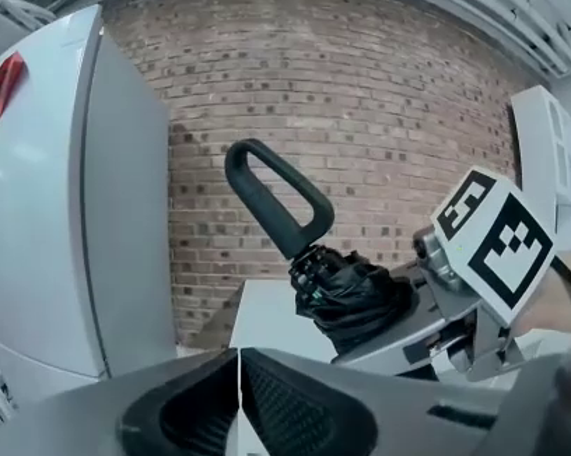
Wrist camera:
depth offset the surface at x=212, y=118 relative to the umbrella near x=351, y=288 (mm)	674
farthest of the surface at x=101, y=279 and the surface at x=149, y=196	surface at x=149, y=196
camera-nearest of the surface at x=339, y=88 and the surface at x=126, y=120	surface at x=126, y=120
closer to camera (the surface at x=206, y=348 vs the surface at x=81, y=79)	surface at x=81, y=79
